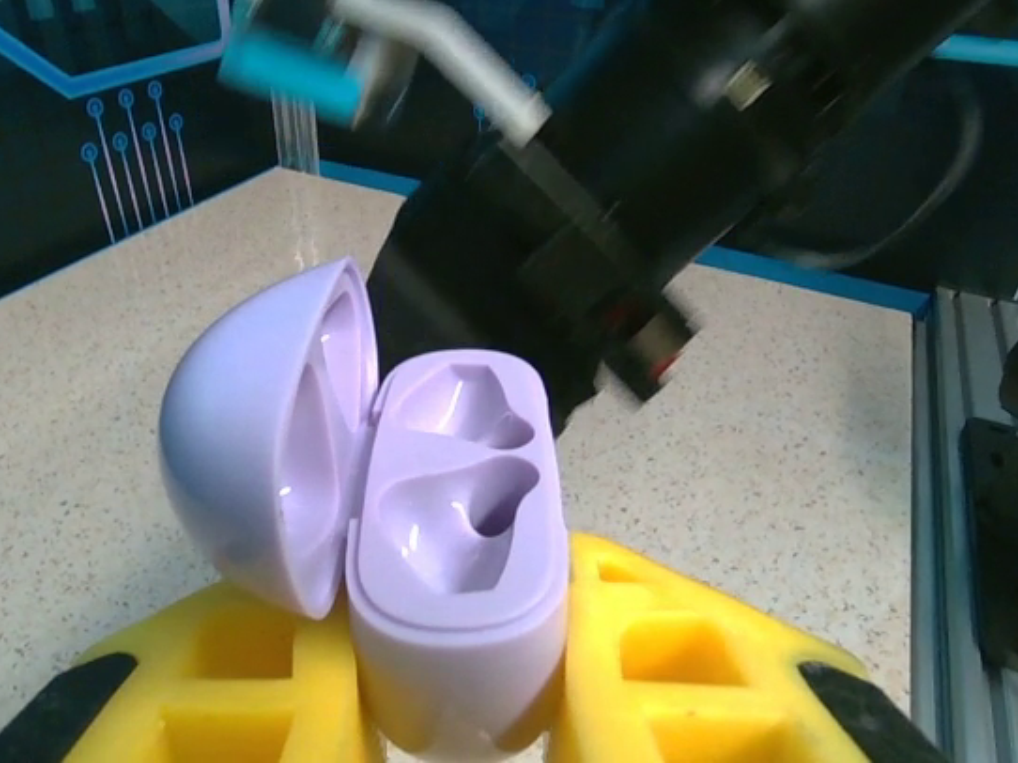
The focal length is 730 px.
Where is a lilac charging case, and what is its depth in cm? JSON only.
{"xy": [310, 472], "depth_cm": 6.8}
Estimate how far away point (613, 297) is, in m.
0.144
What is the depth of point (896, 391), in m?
0.534
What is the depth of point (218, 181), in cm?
86.6
